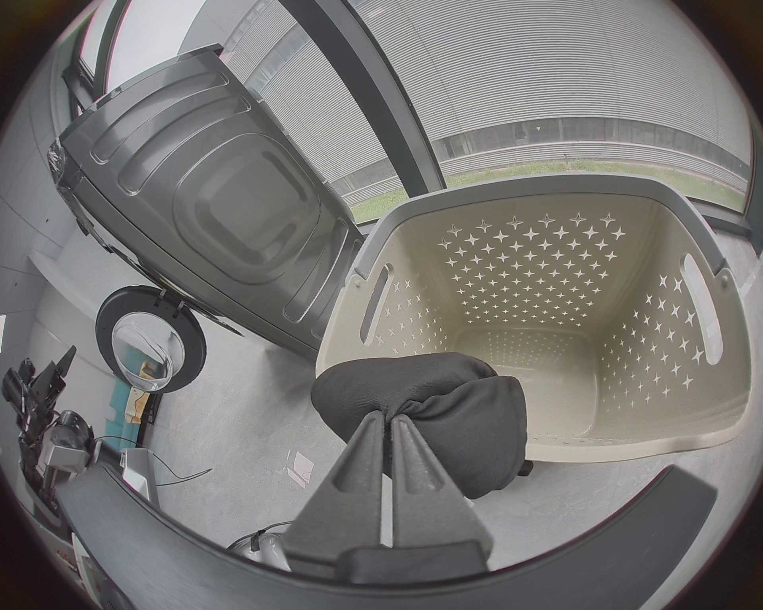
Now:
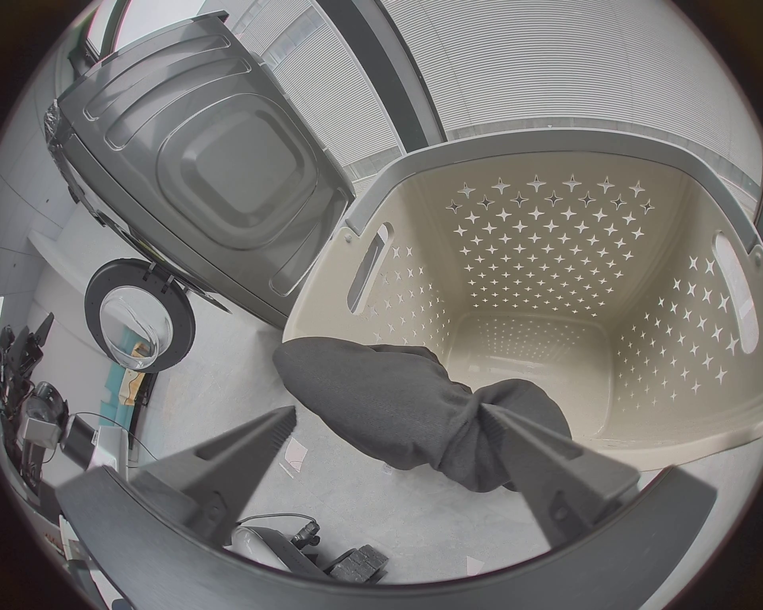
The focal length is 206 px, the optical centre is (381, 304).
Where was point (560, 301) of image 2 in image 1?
[546, 315]
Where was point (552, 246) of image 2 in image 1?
[533, 271]
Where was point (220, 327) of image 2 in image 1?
[227, 346]
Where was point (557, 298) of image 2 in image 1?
[543, 313]
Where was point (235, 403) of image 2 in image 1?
[247, 420]
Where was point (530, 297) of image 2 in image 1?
[518, 313]
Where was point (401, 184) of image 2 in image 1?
[398, 228]
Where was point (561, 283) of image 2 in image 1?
[545, 300]
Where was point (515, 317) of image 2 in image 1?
[506, 329]
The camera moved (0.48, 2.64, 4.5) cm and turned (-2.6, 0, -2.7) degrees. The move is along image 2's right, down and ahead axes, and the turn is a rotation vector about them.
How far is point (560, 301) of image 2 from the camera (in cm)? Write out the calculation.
Match in image 1: (546, 315)
Lens distortion: too large to triangulate
Depth ≈ 29.1 cm
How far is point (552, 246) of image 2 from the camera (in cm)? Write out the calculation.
Match in image 1: (533, 271)
Lens distortion: too large to triangulate
Depth ≈ 22.1 cm
